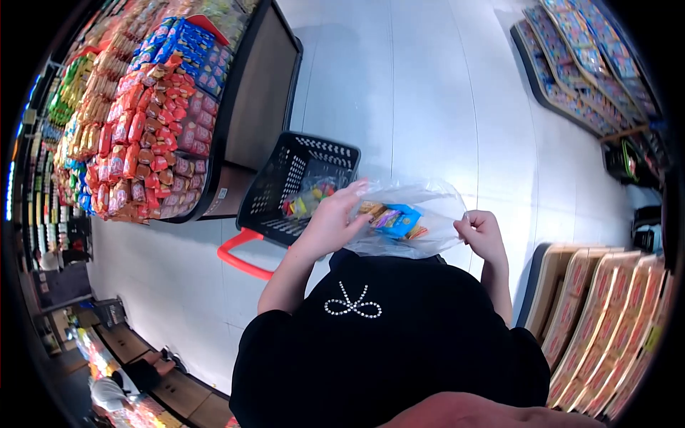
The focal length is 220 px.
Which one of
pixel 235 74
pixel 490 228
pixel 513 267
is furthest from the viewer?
pixel 513 267

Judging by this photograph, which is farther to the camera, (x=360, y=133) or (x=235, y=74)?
(x=360, y=133)

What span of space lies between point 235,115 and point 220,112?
0.129 meters

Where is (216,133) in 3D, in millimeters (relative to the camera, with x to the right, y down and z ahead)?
(-507, -343, 715)

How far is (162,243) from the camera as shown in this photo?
5.131 ft

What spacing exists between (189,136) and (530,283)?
7.509ft

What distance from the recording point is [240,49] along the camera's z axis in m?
0.705

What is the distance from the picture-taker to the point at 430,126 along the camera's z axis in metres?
1.293

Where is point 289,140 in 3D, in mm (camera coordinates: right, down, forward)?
(-254, -368, 948)

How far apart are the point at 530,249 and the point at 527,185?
1.680 ft

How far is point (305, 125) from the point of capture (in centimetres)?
137.5

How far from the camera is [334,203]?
284 mm

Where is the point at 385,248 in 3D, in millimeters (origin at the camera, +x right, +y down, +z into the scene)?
(73, 50, 377)

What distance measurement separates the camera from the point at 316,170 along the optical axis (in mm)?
1325

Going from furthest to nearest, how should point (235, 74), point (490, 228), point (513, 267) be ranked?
point (513, 267)
point (235, 74)
point (490, 228)

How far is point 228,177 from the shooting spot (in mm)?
885

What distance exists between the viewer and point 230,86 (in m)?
0.710

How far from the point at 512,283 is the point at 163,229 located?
3.087 metres

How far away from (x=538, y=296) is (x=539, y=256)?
0.317 meters

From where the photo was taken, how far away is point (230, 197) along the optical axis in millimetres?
914

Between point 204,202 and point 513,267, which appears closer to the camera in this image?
point 204,202

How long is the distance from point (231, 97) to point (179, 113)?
0.959 feet
